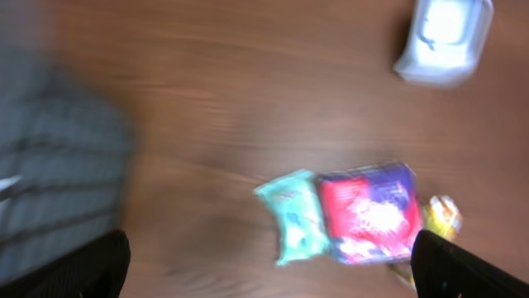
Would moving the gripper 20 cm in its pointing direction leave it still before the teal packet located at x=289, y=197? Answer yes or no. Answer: Yes.
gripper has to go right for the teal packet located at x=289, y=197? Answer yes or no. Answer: Yes.
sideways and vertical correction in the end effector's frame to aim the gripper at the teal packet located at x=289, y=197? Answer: Right: 3.6 cm / down: 16.8 cm.
